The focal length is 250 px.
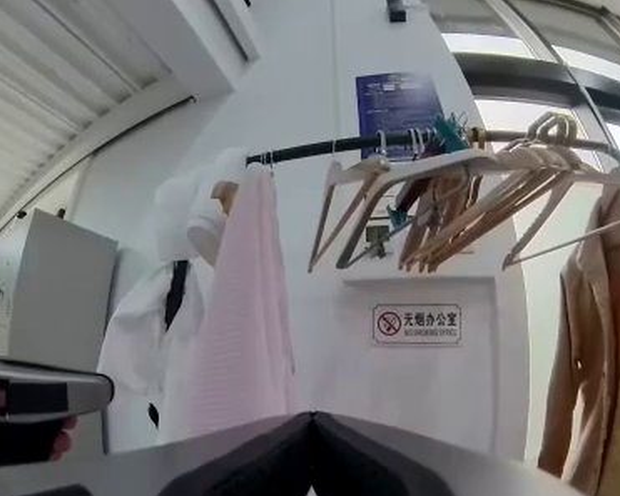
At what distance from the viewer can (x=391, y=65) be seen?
99.3 centimetres

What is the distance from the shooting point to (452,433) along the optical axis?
483mm

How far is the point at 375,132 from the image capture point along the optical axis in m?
0.863

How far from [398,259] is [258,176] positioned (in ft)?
1.734

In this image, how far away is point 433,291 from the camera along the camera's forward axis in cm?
63.6

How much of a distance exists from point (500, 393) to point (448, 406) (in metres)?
0.145

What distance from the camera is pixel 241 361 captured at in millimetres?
168

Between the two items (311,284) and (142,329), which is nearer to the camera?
(142,329)

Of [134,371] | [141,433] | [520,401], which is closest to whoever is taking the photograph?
[134,371]

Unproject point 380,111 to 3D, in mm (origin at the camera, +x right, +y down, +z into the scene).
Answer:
(258, -518, 896)

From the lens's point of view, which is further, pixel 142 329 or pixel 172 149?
pixel 172 149

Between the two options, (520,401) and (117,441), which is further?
(117,441)

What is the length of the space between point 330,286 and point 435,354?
0.344m

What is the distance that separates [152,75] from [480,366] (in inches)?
87.83

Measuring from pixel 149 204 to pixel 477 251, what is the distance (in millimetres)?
1361

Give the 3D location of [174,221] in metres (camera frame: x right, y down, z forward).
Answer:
(-0.265, -0.058, 0.467)

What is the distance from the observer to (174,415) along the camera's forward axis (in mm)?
316

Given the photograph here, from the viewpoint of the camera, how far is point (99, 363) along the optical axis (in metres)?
0.346

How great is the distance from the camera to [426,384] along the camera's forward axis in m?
0.551

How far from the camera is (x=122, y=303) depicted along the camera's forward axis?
0.395 meters

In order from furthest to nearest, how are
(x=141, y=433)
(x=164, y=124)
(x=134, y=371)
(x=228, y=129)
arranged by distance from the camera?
(x=164, y=124)
(x=228, y=129)
(x=141, y=433)
(x=134, y=371)

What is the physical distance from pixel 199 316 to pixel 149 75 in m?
1.801

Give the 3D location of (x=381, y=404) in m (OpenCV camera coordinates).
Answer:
(0.189, 0.402, 0.560)
